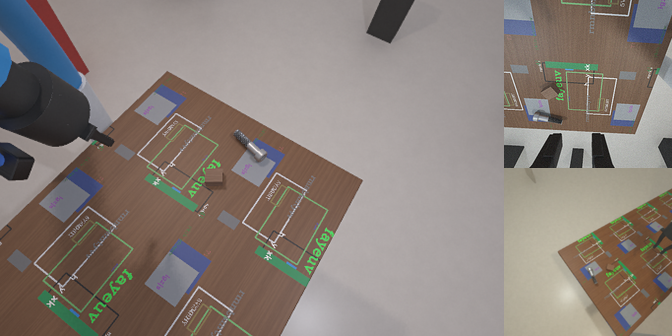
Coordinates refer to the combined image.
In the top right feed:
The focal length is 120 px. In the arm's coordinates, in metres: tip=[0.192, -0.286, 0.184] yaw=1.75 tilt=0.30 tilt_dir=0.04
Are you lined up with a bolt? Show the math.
Bolt: at (546, 118)
Spot straight below the gripper: (589, 53)
Offset right in the image ≈ -0.143 m
Offset up in the image ≈ -0.220 m
Image right, in the arm's axes = (cos(yaw), sin(yaw)) = (cos(1.75), sin(1.75)) = (-0.178, 0.984)
Image up, in the arm's axes = (-sin(yaw), cos(yaw)) = (-0.984, -0.178)
Move = offset right × image right + offset up × image up = -0.143 × (-0.178, 0.984) + (-0.220) × (-0.984, -0.178) = (0.242, -0.102) m
Target = tip + move = (0.192, -0.286) + (0.242, -0.102) = (0.434, -0.388) m
Distance to move = √(0.242² + (-0.102)²) = 0.263 m
Lined up (within 0.02 m)? 0.263 ≥ 0.02, so no
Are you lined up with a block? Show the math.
Block: at (550, 91)
Spot straight below the gripper: (589, 53)
Offset right in the image ≈ -0.109 m
Offset up in the image ≈ -0.106 m
Image right, in the arm's axes = (cos(yaw), sin(yaw)) = (cos(1.75), sin(1.75)) = (-0.178, 0.984)
Image up, in the arm's axes = (-sin(yaw), cos(yaw)) = (-0.984, -0.178)
Move = offset right × image right + offset up × image up = -0.109 × (-0.178, 0.984) + (-0.106) × (-0.984, -0.178) = (0.124, -0.088) m
Target = tip + move = (0.192, -0.286) + (0.124, -0.088) = (0.316, -0.374) m
Distance to move = √(0.124² + (-0.088)²) = 0.152 m
Lined up (within 0.02 m)? 0.152 ≥ 0.02, so no
